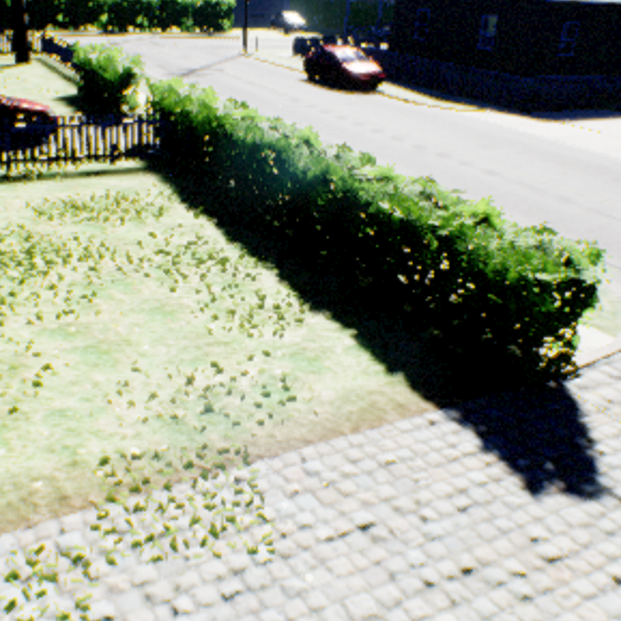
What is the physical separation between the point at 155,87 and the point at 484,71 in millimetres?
20555

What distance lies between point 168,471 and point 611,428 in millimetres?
5189

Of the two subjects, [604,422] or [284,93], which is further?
[284,93]

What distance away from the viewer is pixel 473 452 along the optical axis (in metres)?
7.79

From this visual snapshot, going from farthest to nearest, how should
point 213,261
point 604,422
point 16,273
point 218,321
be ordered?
point 213,261, point 16,273, point 218,321, point 604,422

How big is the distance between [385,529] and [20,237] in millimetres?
8685

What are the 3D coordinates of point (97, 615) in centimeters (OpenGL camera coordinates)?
(-169, -238, -545)

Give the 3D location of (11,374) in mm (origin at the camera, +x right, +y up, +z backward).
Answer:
(-3654, -766, -8203)

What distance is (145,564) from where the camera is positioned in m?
5.94

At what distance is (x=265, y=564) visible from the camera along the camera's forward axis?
20.0 ft

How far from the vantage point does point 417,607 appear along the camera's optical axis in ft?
19.2

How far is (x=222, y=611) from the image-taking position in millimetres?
5607

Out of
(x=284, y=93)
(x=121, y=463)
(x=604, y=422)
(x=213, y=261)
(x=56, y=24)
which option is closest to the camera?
(x=121, y=463)

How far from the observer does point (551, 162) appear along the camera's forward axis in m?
20.9

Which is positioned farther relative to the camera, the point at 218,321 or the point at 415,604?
the point at 218,321

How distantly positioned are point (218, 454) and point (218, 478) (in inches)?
14.7

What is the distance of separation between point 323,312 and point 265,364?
6.02ft

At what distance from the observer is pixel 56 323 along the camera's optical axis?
9.56 m

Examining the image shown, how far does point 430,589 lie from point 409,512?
2.99 ft

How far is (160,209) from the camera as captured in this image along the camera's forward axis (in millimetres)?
14272

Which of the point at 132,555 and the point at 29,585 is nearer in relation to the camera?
the point at 29,585

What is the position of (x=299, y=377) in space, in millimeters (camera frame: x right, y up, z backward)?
(-169, -825, -8855)

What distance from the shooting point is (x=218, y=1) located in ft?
181
